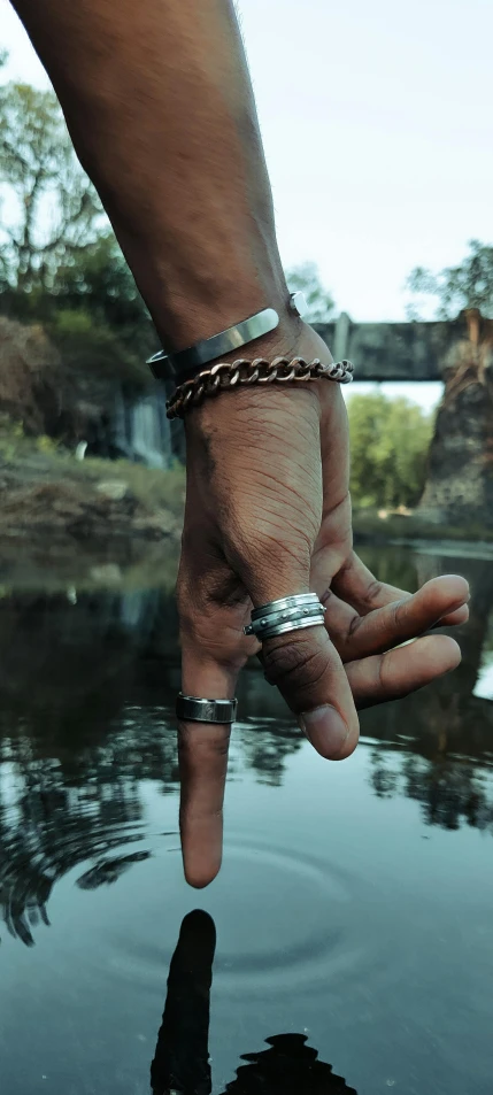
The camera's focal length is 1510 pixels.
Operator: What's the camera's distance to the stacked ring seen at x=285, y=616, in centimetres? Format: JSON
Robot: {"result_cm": 47}
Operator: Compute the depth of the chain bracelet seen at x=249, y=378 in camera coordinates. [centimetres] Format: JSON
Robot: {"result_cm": 48}
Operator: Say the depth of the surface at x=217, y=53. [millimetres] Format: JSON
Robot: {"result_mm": 456}
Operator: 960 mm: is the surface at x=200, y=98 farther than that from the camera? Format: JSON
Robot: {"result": false}
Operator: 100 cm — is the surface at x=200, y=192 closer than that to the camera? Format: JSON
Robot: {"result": true}
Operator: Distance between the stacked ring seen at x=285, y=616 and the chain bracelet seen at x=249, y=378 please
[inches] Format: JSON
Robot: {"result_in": 3}
